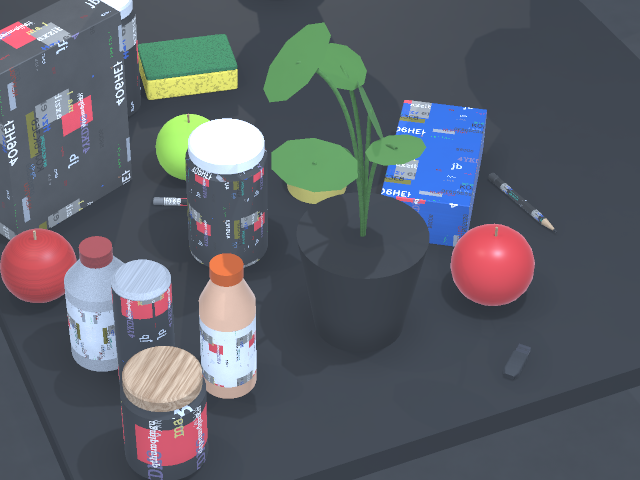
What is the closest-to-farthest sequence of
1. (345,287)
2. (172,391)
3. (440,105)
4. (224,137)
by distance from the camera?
(172,391), (345,287), (224,137), (440,105)

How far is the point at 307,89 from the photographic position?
1895mm

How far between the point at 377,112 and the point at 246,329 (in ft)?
1.540

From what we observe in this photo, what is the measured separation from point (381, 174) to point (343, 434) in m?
0.382

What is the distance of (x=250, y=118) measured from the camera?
185.0 centimetres

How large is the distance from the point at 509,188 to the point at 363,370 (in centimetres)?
31.1

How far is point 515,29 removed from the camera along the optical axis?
199.8 centimetres

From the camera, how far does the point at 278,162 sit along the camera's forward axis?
4.513 ft

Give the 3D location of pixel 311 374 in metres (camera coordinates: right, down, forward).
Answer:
(-0.008, 0.126, 1.546)

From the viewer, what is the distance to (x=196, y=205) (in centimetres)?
160.8

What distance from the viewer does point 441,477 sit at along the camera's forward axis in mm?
2390

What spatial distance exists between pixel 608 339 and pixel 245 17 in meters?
0.667

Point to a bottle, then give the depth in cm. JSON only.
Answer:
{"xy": [228, 329], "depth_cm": 146.3}

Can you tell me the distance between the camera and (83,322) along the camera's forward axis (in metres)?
1.506

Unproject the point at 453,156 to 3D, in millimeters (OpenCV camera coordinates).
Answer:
(139, -87, 1713)

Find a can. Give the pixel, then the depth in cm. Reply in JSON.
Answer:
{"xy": [141, 308], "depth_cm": 143.5}

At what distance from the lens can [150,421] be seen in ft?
4.551

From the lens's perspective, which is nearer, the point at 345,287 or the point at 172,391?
the point at 172,391

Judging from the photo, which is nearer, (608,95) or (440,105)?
(440,105)
